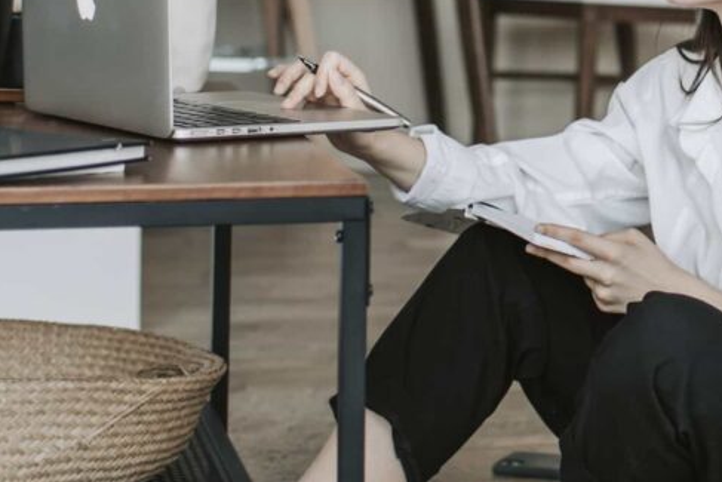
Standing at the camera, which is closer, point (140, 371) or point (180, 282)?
point (140, 371)

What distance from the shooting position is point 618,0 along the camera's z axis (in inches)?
170

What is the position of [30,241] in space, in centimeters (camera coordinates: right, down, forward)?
(-52, 0, 291)

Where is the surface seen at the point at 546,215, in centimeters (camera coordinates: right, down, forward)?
(19, -3, 191)

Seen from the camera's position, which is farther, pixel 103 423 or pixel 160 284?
pixel 160 284

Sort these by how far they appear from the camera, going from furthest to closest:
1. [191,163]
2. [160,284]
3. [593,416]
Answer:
[160,284] > [593,416] > [191,163]

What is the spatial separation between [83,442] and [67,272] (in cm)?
142

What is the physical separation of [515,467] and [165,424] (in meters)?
0.80

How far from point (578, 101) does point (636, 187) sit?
2.46 m

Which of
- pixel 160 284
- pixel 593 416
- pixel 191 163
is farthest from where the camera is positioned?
pixel 160 284

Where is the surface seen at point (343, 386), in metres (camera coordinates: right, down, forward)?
(-0.01, 0.10, 1.31)

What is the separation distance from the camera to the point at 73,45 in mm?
1559

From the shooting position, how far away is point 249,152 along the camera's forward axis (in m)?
1.43

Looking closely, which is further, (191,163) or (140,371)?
(140,371)

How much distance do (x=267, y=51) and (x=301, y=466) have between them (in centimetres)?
244

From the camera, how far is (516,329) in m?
1.82

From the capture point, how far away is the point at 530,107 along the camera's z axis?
17.1 ft

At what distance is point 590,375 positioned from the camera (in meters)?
1.61

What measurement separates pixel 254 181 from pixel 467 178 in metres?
0.58

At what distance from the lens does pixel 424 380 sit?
5.88 ft

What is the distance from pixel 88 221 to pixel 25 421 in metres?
0.29

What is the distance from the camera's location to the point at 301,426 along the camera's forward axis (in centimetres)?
246

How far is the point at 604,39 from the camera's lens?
522cm
